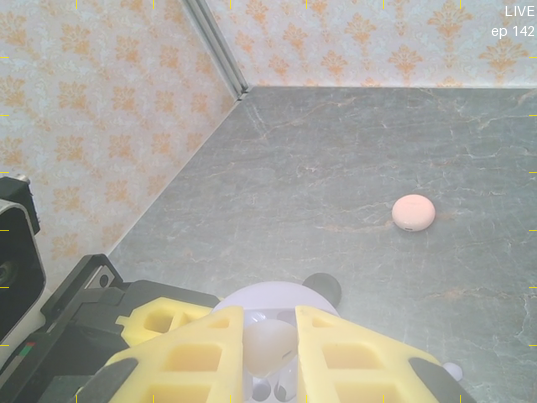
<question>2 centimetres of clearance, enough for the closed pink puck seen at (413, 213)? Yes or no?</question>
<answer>no</answer>
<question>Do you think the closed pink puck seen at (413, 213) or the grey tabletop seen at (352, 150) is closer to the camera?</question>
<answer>closed pink puck</answer>
